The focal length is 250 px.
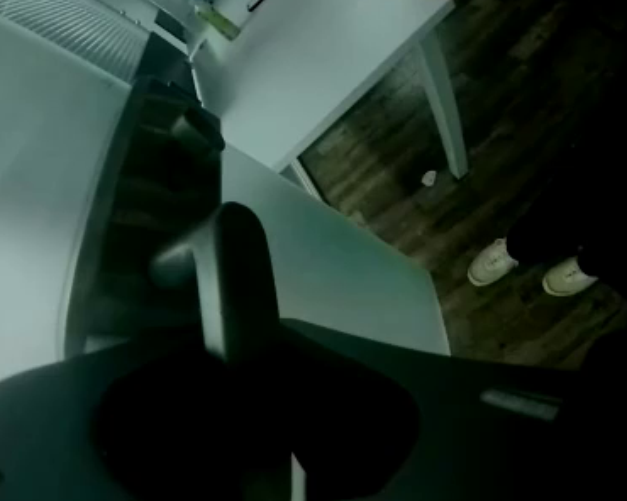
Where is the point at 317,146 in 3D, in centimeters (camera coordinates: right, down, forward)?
(3.8, -55.0, 129.7)

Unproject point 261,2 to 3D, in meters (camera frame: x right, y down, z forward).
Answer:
(-0.135, -0.880, 0.635)

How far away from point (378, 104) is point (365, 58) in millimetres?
871

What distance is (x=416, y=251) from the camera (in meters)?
0.976

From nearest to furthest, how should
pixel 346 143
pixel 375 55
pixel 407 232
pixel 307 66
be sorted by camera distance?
pixel 375 55
pixel 307 66
pixel 407 232
pixel 346 143

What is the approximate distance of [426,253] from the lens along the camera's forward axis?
95.4 centimetres

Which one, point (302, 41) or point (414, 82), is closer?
point (302, 41)

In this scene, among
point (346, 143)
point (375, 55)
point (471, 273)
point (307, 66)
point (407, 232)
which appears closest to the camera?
point (375, 55)

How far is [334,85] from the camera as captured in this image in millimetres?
403

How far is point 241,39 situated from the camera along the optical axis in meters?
0.645

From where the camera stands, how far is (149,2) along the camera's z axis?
1.088 meters

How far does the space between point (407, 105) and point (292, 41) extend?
74.6 cm

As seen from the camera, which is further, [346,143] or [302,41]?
[346,143]

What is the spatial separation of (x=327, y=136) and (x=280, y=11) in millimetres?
743

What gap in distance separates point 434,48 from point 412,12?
96 millimetres

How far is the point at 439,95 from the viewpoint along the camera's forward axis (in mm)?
517

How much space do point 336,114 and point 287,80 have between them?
0.562 feet

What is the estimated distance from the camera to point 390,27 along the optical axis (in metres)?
0.351

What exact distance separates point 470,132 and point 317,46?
29.43 inches

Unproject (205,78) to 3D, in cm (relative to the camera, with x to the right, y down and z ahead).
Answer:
(-36.9, -62.1, 72.7)

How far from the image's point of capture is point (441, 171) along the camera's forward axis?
3.114 ft

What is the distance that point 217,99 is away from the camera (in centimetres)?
63.4
